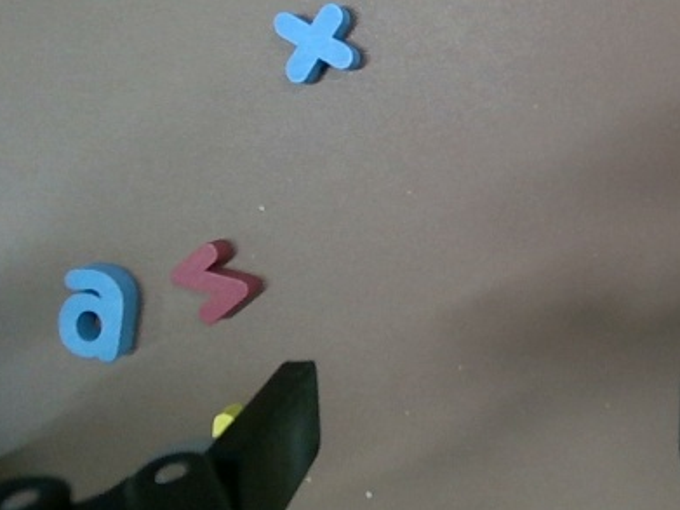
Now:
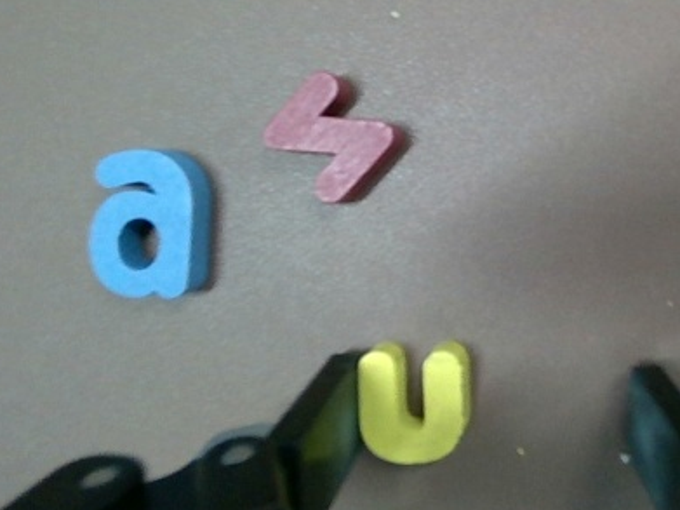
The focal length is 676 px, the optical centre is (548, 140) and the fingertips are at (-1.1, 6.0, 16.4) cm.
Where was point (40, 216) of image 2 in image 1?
[26, 302]
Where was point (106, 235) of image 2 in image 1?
[69, 318]
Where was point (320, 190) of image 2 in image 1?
[203, 314]
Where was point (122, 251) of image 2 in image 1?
[78, 329]
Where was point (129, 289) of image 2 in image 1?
[81, 352]
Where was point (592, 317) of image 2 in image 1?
[374, 392]
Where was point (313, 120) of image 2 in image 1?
[201, 273]
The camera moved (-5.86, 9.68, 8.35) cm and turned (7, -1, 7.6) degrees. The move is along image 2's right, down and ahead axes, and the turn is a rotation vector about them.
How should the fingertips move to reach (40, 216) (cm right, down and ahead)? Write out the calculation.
Same point in image 1: (26, 302)
Lens distortion: small
Without the rotation = (26, 302) rotated by (-7, 1, -7.6) degrees = (54, 460)
Parallax in y = 460 - 216 = 244 px
Pixels from centre = 460 - 140 = 320 px
Depth = (focal length * move down - pixels from centre * move ahead) / parallax = (676 * 9.68 - 320 * 8.35) / 244 = (6543.68 - 2672) / 244 = 3871.68 / 244 = 15.9 cm
Right of the camera ≈ -12.1 cm
Down from the camera ≈ 1.8 cm
From the fingertips = (right, down, depth) - fingertips = (-12.1, 1.8, 15.9) - (-1.1, 6.0, 16.4) = (-11.0, -4.2, -0.5) cm
Between the fingers? no
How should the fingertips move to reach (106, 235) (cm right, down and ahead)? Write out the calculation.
Same point in image 1: (69, 318)
Lens distortion: small
Without the rotation = (69, 318) rotated by (-7, 1, -7.6) degrees = (99, 471)
Parallax in y = 471 - 235 = 236 px
Pixels from centre = 471 - 140 = 331 px
Depth = (focal length * move down - pixels from centre * move ahead) / parallax = (676 * 9.68 - 331 * 8.35) / 236 = (6543.68 - 2763.85) / 236 = 3779.83 / 236 = 16.0 cm
Right of the camera = (x - centre x) * depth / focal length = (106 - 548) * 16.0 / 676 = -10.5 cm
Down from the camera = (y - centre y) * depth / focal length = (235 - 140) * 16.0 / 676 = 2.2 cm
From the fingertips = (right, down, depth) - fingertips = (-10.5, 2.2, 16.0) - (-1.1, 6.0, 16.4) = (-9.4, -3.8, -0.4) cm
Between the fingers? no
